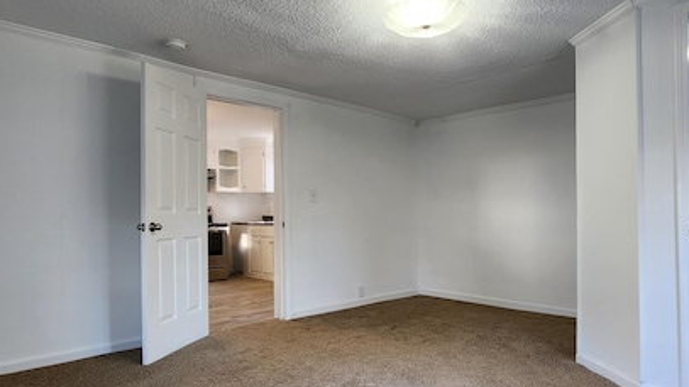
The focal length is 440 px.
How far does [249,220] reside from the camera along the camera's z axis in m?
8.24

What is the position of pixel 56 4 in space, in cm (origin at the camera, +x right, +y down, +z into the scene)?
(-160, -106, 272)

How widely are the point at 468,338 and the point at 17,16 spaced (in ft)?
12.3

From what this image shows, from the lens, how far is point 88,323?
3242 millimetres

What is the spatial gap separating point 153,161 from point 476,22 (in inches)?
92.7

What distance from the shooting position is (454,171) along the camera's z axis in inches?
206

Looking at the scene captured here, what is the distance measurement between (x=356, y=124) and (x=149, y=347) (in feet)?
10.0

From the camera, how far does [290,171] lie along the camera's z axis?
440 cm

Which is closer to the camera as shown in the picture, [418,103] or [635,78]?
[635,78]

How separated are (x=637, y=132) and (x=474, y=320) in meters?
2.35

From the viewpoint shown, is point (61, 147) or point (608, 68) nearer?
point (608, 68)

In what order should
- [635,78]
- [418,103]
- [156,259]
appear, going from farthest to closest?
[418,103]
[156,259]
[635,78]

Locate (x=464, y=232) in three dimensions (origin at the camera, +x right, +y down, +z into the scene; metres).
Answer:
(1.44, 0.47, 5.07)

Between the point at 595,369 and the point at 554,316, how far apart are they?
5.21 ft

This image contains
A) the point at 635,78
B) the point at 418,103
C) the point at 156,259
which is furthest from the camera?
the point at 418,103

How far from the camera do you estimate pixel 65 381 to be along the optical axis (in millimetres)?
2745

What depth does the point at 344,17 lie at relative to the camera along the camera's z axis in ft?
8.99

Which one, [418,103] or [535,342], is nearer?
[535,342]

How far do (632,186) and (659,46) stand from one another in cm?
77

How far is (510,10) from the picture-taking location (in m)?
2.57

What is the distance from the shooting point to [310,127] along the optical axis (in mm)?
4601

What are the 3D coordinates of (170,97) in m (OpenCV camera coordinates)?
(-1.26, -0.69, 3.41)

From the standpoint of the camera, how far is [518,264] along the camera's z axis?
179 inches
